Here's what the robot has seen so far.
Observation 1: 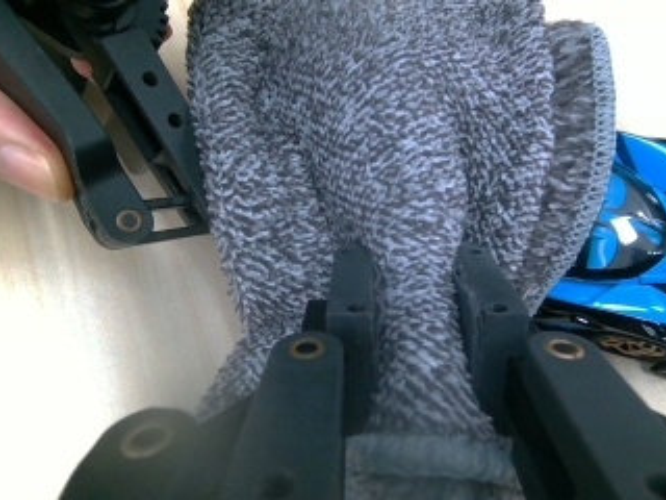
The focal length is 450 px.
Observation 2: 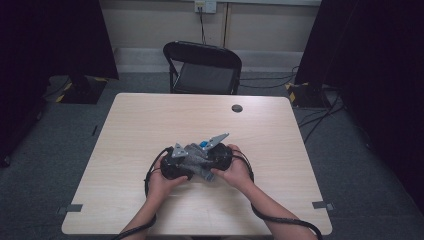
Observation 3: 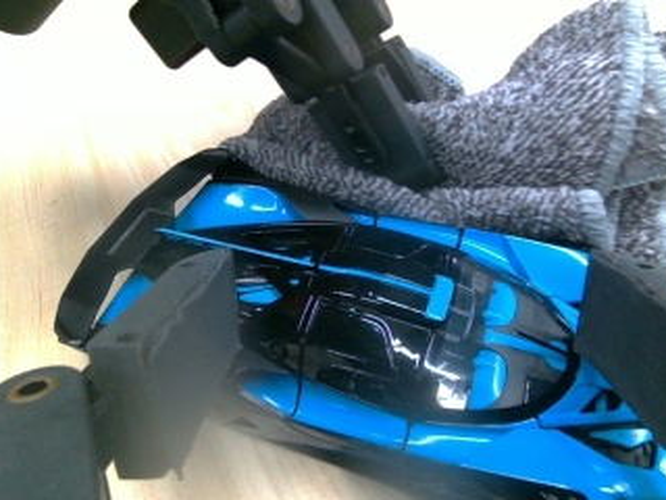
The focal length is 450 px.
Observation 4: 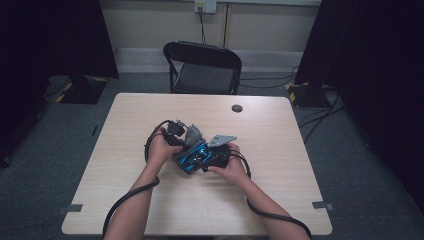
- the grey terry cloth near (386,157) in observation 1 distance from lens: 9.4 centimeters
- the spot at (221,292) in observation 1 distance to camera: 15.2 centimeters
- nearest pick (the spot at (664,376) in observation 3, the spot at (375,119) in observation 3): the spot at (664,376) in observation 3
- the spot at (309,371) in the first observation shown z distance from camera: 6.4 centimeters
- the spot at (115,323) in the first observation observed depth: 15.1 centimeters
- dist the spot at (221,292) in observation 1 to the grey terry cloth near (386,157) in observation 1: 8.2 centimeters
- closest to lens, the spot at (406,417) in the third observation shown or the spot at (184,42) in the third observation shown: the spot at (406,417) in the third observation shown
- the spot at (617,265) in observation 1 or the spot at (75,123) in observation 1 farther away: the spot at (617,265) in observation 1
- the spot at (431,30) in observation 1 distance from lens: 10.5 centimeters
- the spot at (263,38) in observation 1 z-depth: 10.4 centimeters
